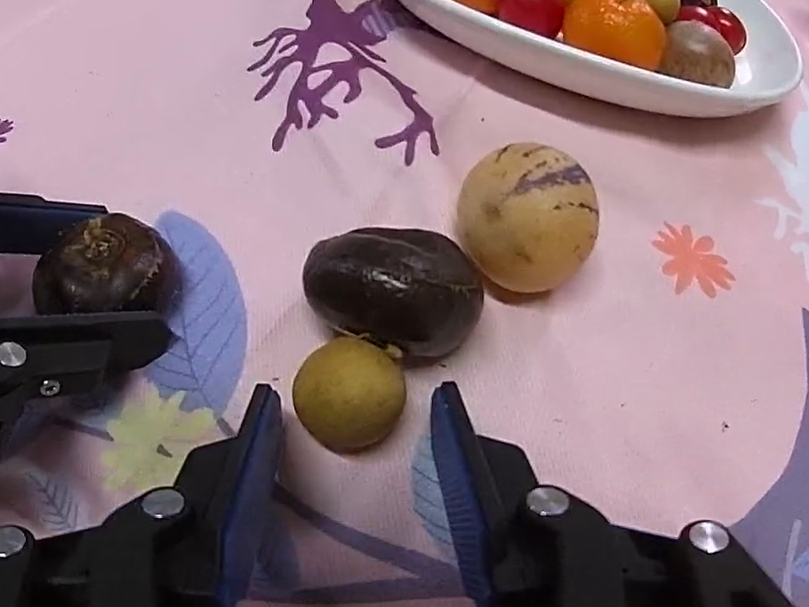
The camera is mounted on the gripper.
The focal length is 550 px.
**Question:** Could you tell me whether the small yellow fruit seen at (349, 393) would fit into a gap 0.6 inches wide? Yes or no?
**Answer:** no

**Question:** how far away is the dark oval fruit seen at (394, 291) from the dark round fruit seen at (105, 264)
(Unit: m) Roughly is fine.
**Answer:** approximately 0.08 metres

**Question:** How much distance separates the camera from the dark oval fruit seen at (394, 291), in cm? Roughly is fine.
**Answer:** approximately 12 centimetres

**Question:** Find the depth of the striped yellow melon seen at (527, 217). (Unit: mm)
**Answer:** approximately 132 millimetres

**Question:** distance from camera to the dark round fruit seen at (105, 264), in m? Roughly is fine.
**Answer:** approximately 0.14 metres

